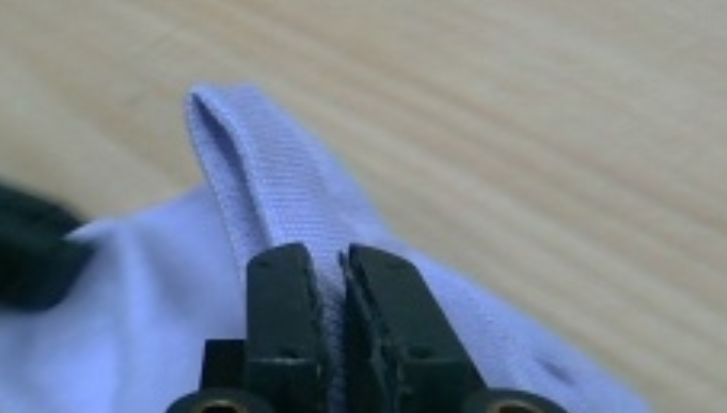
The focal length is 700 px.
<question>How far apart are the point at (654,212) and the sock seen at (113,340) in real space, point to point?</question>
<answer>Straight line: 14 cm.</answer>
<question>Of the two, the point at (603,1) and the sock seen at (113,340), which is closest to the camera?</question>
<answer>The sock seen at (113,340).</answer>
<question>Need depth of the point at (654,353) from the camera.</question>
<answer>Roughly 16 cm from the viewpoint.</answer>
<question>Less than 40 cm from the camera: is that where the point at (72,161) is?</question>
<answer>Yes.</answer>
